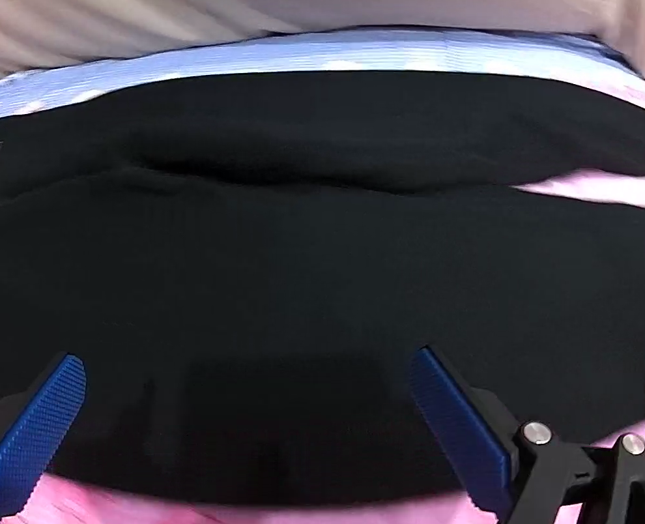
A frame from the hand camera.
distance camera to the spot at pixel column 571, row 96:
33.7cm
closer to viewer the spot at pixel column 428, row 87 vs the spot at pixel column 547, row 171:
The spot at pixel column 547, row 171
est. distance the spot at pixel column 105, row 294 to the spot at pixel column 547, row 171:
31.4cm
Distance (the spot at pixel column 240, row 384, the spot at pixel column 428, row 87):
29.6cm
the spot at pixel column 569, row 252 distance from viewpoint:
21.7cm
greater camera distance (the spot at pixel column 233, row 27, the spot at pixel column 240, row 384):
The spot at pixel column 233, row 27
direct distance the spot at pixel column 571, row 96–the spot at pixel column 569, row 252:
23.0cm
